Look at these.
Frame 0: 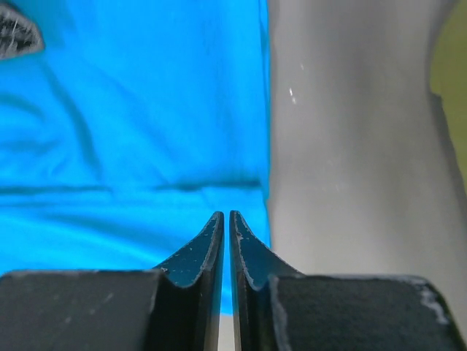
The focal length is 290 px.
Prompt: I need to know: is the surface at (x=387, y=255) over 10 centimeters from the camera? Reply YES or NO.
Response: YES.

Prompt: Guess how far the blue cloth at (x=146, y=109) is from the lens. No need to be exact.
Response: Depth: 18 centimeters.

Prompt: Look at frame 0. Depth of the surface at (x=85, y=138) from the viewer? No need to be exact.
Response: The surface at (x=85, y=138) sits about 19 centimeters away.

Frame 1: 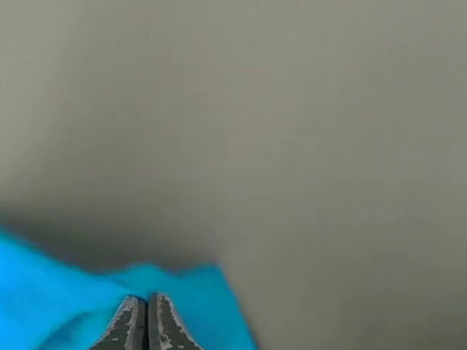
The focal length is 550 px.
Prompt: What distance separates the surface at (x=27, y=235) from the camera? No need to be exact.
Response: Roughly 31 centimeters from the viewpoint.

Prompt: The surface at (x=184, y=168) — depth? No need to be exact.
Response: Maybe 32 centimeters.

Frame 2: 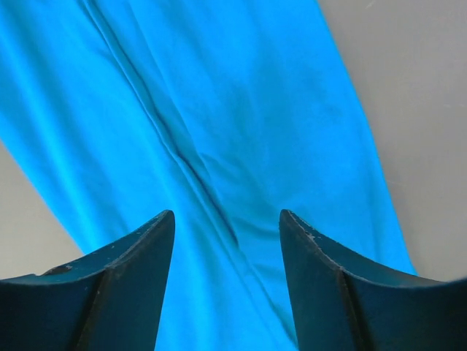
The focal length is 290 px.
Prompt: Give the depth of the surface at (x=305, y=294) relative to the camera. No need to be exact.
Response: 10 centimeters from the camera.

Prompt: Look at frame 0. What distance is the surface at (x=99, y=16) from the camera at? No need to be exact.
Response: Depth: 16 centimeters.

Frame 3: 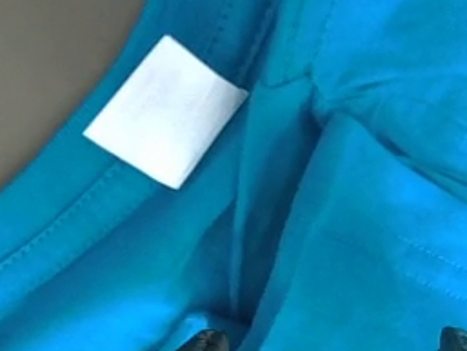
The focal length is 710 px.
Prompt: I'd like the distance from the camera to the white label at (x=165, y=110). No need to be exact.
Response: Depth: 14 centimeters.

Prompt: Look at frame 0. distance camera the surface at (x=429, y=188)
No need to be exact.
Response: It's about 18 centimeters away.

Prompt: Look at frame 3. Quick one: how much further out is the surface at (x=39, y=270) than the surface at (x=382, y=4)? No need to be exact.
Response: About 3 centimeters.

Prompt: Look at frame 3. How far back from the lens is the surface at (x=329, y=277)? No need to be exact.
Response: Roughly 16 centimeters.

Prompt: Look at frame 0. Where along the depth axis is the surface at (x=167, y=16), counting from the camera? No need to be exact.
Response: Maybe 16 centimeters.

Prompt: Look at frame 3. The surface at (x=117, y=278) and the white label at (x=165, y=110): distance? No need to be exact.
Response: I'd say 4 centimeters.

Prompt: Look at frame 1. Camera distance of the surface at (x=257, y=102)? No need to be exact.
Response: Close to 33 centimeters.

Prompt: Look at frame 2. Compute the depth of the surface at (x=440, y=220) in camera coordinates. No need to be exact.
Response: The surface at (x=440, y=220) sits about 21 centimeters away.

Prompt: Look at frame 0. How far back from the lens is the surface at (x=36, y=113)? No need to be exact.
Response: 18 centimeters, roughly.

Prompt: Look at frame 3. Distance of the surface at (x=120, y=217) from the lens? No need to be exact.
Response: Maybe 16 centimeters.

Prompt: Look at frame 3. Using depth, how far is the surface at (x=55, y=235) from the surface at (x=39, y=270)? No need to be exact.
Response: Straight line: 1 centimeter.

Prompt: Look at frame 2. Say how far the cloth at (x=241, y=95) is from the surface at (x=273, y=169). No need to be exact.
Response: My estimate is 5 centimeters.

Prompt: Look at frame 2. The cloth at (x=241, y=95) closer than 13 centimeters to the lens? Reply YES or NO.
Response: NO.

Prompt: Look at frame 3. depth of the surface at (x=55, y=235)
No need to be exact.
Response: 16 centimeters, roughly.

